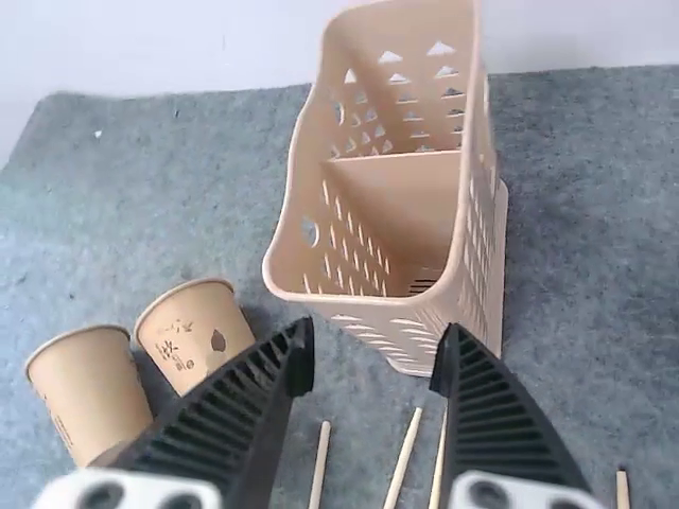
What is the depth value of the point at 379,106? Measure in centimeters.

Its depth is about 28.3cm.

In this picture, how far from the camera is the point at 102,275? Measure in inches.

That's 17.6in.

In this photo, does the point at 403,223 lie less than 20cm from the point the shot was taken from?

No

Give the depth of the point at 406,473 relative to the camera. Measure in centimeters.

29.3cm or so.

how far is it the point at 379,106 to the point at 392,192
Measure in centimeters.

Somewhere around 6.1cm.

